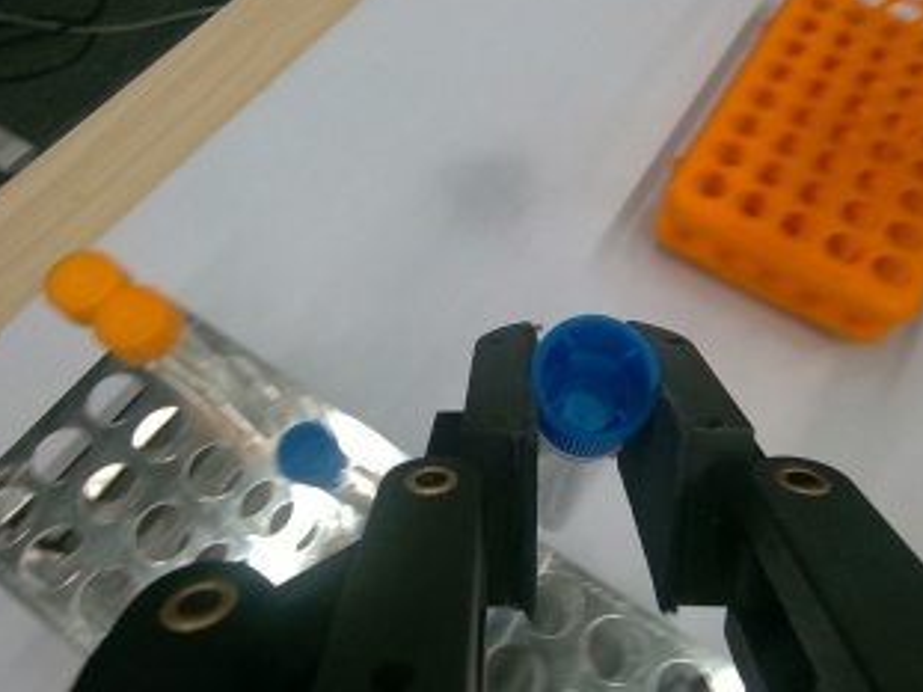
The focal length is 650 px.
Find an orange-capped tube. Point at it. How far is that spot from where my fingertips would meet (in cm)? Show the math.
Where the fingertips would meet: pixel (578, 372), depth ≈ 11.2 cm
Orange-capped tube: pixel (87, 277), depth ≈ 18.5 cm
Ahead = object depth − fingertip depth = 18.5 − 11.2 = 7.3 cm
Right of the fingertips ≈ -13.5 cm
Down from the fingertips ≈ -2.3 cm
Straight-line distance = √(ahead² + right² + down²) = √(7.3² + (-13.5)² + (-2.3)²) = 15.5 cm
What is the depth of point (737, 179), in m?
0.307
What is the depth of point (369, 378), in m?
0.309
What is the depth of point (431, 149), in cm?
37.3
